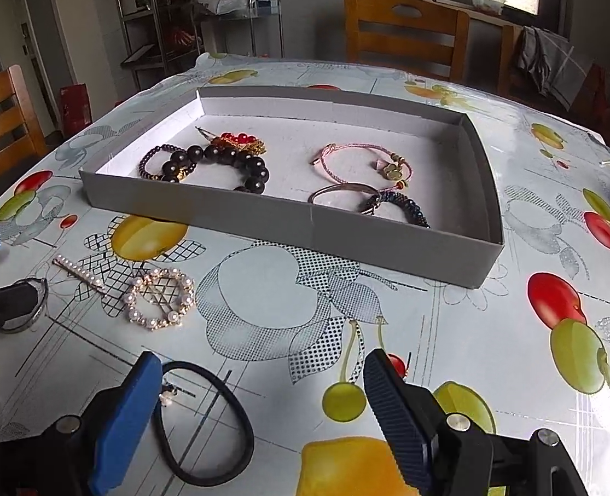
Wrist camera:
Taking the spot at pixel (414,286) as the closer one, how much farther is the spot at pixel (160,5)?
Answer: Approx. 61.7 inches.
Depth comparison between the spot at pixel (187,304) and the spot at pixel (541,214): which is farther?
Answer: The spot at pixel (541,214).
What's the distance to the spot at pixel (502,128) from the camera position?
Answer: Approx. 14.6 inches.
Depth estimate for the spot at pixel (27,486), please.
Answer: Approx. 1.5 inches.
